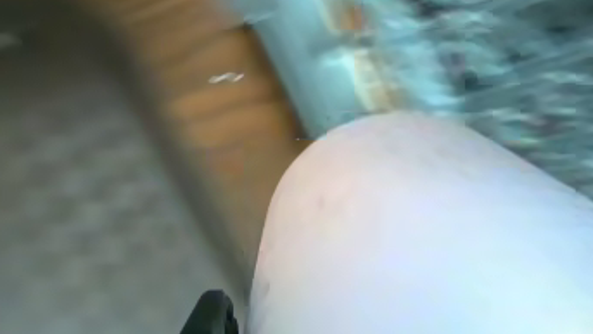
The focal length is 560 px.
Q: Depth-wise, which is further back, the cup at (471, 276) or the spot at pixel (106, 321)?
A: spot at pixel (106, 321)
Q: What's the camera depth reading for the spot at pixel (585, 168) (centimeters)? Number only.
A: 42.7
Q: What's the distance from my viewpoint to the spot at pixel (493, 92) (centimeters)? Number only.
A: 38.9
Q: Could you estimate how far the spot at pixel (574, 139) is from the camera (centimeters)? Number only.
A: 42.4
Q: More than 40 centimetres between the camera and the spot at pixel (177, 203)? (Y/N)
A: N
